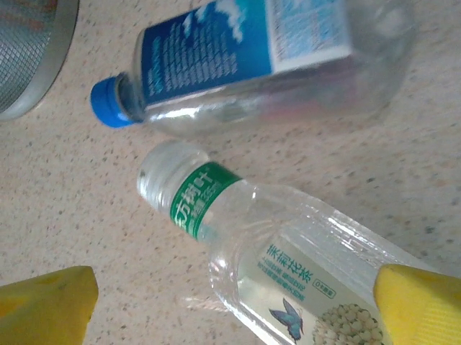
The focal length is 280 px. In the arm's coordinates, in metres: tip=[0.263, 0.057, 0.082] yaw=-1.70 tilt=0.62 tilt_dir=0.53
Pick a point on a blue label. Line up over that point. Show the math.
Blue label: at (215, 46)
Going straight down, the gripper lands at: (288, 237)
Error right in the image ≈ -0.015 m
Error up in the image ≈ 0.088 m
Image right, in the arm's axes = (cos(yaw), sin(yaw)) = (cos(-1.70), sin(-1.70)) = (-0.129, -0.992)
Image up, in the arm's axes = (-sin(yaw), cos(yaw)) = (0.992, -0.129)
Move = error right · image right + error up · image up = -0.015 · (-0.129, -0.992) + 0.088 · (0.992, -0.129) = (0.089, 0.004) m
Goal = tip + move = (0.263, 0.057) + (0.089, 0.004) = (0.352, 0.061) m
Distance to move = √(0.089² + 0.004²) = 0.089 m
Lined up to begin with (within 0.02 m)? 0.089 ≥ 0.02, so no
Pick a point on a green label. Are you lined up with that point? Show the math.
Green label: at (205, 183)
Going straight down, the gripper lands at: (288, 237)
Error right in the image ≈ -0.028 m
Error up in the image ≈ 0.032 m
Image right, in the arm's axes = (cos(yaw), sin(yaw)) = (cos(-1.70), sin(-1.70)) = (-0.129, -0.992)
Image up, in the arm's axes = (-sin(yaw), cos(yaw)) = (0.992, -0.129)
Move = error right · image right + error up · image up = -0.028 · (-0.129, -0.992) + 0.032 · (0.992, -0.129) = (0.035, 0.024) m
Goal = tip + move = (0.263, 0.057) + (0.035, 0.024) = (0.298, 0.081) m
Distance to move = √(0.035² + 0.024²) = 0.042 m
Lined up (within 0.02 m)? 0.042 ≥ 0.02, so no
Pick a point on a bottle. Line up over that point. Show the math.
Bottle: at (231, 62)
Going straight down, the gripper lands at: (288, 237)
Error right in the image ≈ -0.008 m
Error up in the image ≈ 0.080 m
Image right, in the arm's axes = (cos(yaw), sin(yaw)) = (cos(-1.70), sin(-1.70)) = (-0.129, -0.992)
Image up, in the arm's axes = (-sin(yaw), cos(yaw)) = (0.992, -0.129)
Move = error right · image right + error up · image up = -0.008 · (-0.129, -0.992) + 0.080 · (0.992, -0.129) = (0.080, -0.002) m
Goal = tip + move = (0.263, 0.057) + (0.080, -0.002) = (0.343, 0.055) m
Distance to move = √(0.080² + (-0.002)²) = 0.080 m
Lined up to begin with (within 0.02 m)? 0.080 ≥ 0.02, so no
